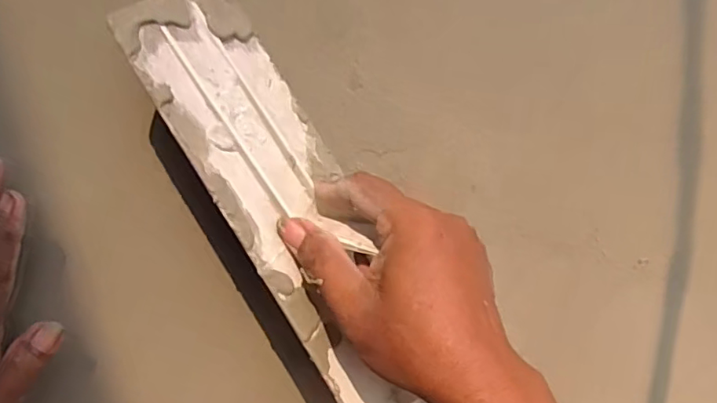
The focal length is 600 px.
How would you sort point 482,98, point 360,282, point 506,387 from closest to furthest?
point 506,387, point 360,282, point 482,98

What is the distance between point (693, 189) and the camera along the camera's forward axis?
454 mm

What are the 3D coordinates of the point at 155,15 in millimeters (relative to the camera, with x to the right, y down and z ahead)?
(-105, -94, 313)

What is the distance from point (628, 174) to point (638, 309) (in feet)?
0.361

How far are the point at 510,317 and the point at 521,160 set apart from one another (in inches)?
4.67

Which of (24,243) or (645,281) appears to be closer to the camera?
(24,243)

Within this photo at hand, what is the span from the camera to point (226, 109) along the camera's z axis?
33.3 cm

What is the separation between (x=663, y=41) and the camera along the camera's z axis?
422 millimetres

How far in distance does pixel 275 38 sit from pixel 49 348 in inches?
9.16

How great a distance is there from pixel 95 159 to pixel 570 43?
314 millimetres

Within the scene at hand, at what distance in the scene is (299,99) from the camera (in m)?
0.378

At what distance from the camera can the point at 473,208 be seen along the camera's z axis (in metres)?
0.425

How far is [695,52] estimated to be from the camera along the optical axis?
0.427 m

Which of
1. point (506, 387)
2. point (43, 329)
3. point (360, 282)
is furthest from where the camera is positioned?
point (43, 329)

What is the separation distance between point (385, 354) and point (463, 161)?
17.5 centimetres

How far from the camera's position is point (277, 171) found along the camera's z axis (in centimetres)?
35.2

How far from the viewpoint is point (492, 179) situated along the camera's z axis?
1.393 ft

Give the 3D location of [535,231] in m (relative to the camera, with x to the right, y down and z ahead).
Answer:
(0.127, 0.023, 0.439)

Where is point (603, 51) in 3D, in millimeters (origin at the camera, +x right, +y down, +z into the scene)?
(161, -97, 417)

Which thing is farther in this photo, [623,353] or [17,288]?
[623,353]

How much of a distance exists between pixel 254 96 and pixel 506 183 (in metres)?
0.188

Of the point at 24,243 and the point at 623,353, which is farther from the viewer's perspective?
the point at 623,353

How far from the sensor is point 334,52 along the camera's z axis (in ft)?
1.248
